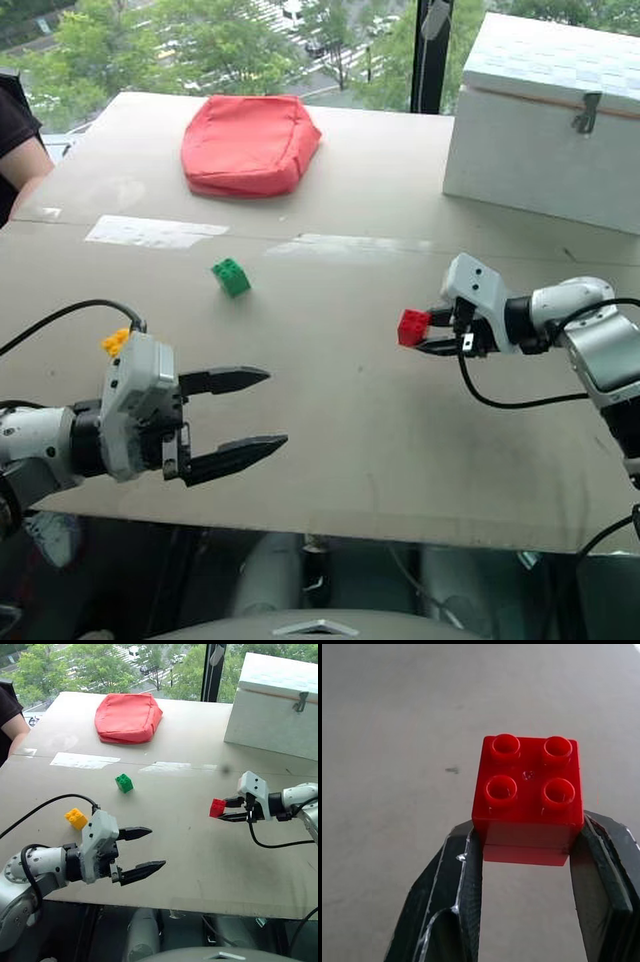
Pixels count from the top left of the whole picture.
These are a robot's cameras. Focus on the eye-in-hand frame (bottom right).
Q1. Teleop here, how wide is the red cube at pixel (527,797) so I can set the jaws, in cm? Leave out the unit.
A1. 3.1

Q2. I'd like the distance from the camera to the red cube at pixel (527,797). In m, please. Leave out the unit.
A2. 0.081

